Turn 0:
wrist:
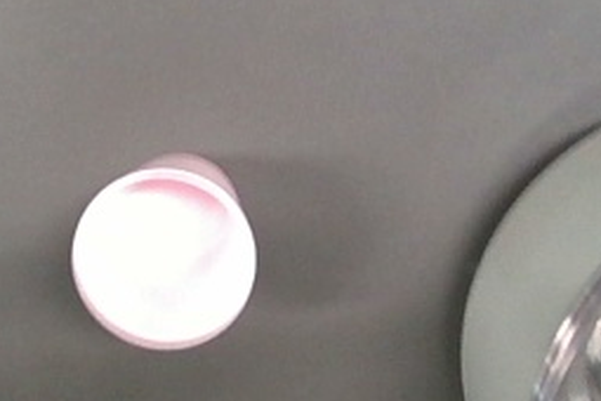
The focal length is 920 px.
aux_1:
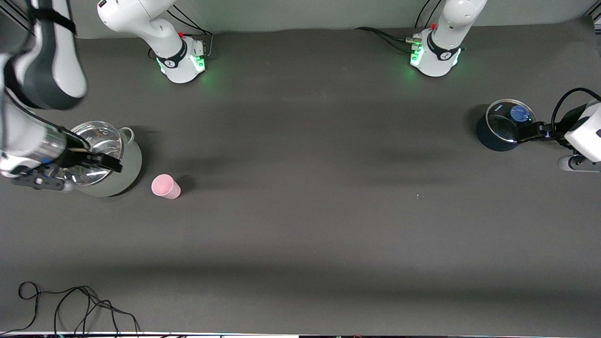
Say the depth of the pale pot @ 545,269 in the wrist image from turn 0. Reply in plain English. Close to 15.0 inches.
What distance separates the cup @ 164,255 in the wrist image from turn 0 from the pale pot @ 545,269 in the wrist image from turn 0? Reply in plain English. About 6.4 inches apart.
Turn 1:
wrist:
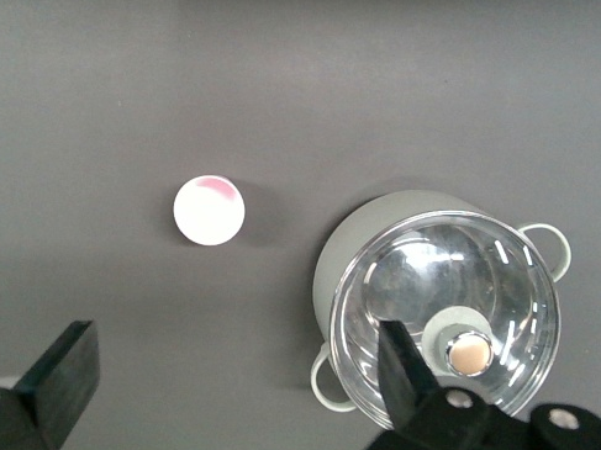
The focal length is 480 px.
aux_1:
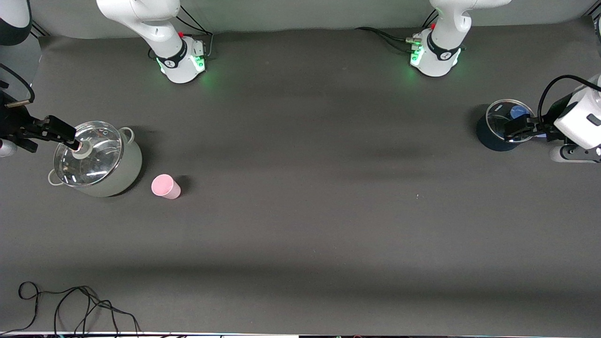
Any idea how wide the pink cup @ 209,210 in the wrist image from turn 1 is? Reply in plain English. Just about 3.2 inches.
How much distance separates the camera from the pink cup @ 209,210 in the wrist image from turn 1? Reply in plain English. Depth: 21.5 inches.
